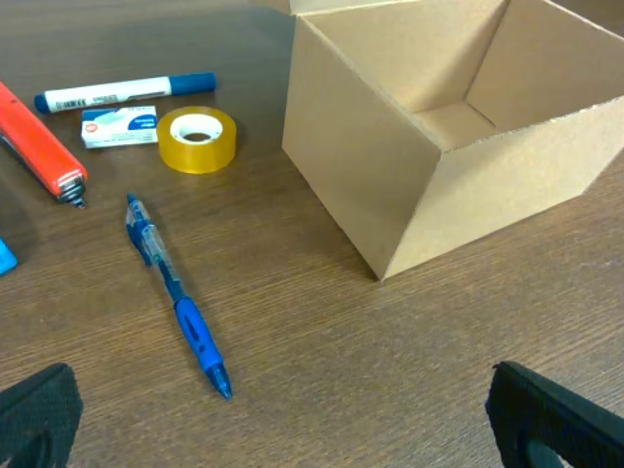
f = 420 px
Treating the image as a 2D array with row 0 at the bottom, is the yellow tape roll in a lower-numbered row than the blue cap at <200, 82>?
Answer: Yes
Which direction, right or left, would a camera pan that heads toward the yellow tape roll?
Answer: Left
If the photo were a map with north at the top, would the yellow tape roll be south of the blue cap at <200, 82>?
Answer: Yes
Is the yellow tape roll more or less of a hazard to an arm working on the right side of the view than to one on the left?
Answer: Less
